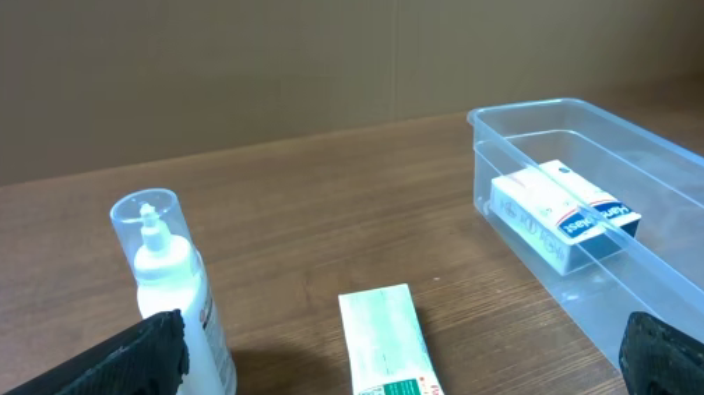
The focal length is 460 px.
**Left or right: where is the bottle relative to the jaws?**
Left.

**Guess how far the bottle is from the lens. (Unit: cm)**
20.8 centimetres.

